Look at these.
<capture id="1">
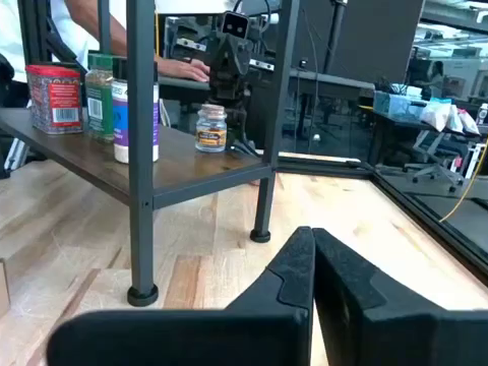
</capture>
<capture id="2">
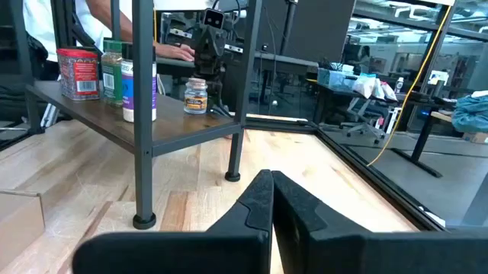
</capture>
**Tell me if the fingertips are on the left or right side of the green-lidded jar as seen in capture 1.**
Right.

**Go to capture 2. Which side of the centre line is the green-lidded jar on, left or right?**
Left.

